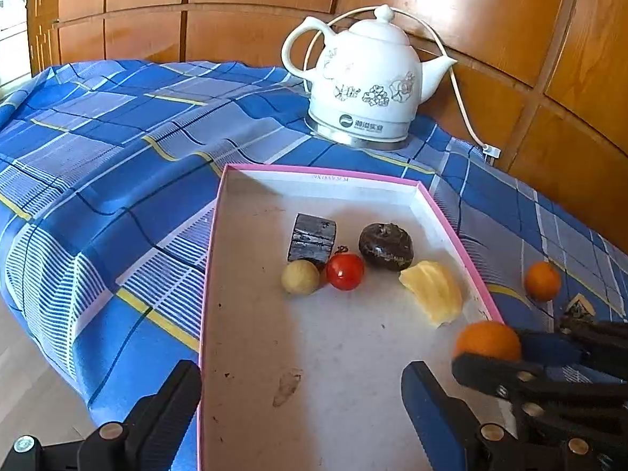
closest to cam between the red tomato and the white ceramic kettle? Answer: Between the red tomato and the white ceramic kettle, the one that comes first in depth is the red tomato.
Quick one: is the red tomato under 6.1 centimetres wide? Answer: yep
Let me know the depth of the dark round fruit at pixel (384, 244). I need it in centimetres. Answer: In this image, the depth of the dark round fruit at pixel (384, 244) is roughly 23 centimetres.
